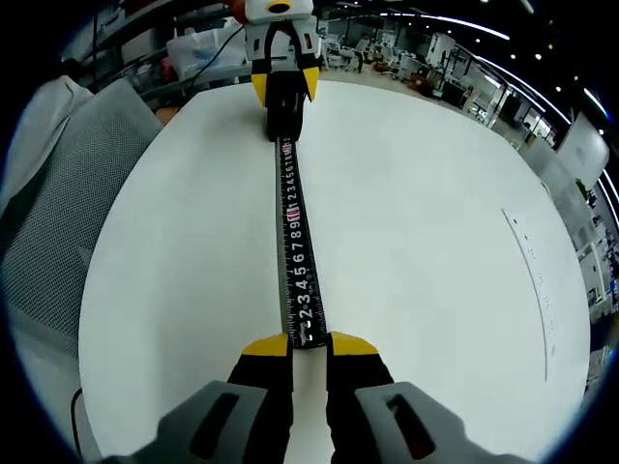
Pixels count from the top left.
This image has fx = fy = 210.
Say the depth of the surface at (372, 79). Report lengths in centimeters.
Its depth is about 303.2 centimeters.

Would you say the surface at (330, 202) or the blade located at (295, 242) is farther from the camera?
Probably the surface at (330, 202).

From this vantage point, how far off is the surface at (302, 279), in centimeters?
13.5 centimeters.

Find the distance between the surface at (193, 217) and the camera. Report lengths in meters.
I'd estimate 0.169 meters.

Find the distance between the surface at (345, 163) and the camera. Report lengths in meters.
Approximately 0.223 meters.

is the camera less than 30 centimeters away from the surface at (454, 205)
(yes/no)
yes

